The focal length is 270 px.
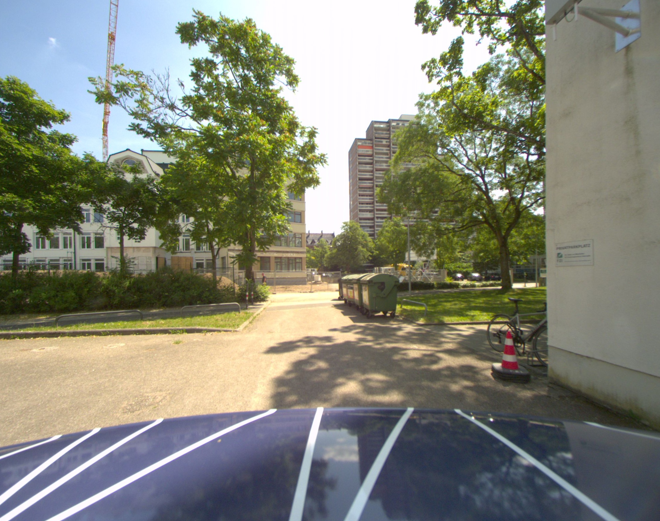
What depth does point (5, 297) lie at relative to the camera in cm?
973

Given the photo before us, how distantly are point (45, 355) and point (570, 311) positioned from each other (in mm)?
9008

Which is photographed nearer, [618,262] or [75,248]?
[618,262]

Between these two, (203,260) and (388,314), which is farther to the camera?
(203,260)

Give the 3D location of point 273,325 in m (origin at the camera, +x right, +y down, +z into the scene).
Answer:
(-1.80, 2.05, 8.23)

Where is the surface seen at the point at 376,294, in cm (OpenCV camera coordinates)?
(144, 107, 841)

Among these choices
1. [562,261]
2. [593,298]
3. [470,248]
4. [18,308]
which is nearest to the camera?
[593,298]

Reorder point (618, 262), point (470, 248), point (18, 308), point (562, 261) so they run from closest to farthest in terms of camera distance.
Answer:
point (618, 262), point (562, 261), point (18, 308), point (470, 248)

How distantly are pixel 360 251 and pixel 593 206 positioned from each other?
168ft

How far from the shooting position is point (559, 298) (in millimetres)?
3298

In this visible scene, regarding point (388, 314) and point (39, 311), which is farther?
point (39, 311)

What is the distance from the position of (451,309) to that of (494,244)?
18200 millimetres

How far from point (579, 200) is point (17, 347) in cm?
1067

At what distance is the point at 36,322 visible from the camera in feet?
30.4

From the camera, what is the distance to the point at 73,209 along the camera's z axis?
38.9ft

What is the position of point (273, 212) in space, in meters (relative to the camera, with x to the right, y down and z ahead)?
(-2.98, -2.48, 13.97)

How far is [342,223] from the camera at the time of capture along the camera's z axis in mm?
56119

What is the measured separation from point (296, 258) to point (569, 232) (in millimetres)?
43451

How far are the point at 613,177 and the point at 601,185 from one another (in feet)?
0.37

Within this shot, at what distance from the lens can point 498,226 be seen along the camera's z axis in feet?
55.4

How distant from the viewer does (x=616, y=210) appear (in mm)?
2779

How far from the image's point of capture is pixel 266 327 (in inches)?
312

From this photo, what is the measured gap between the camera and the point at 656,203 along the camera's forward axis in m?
2.47
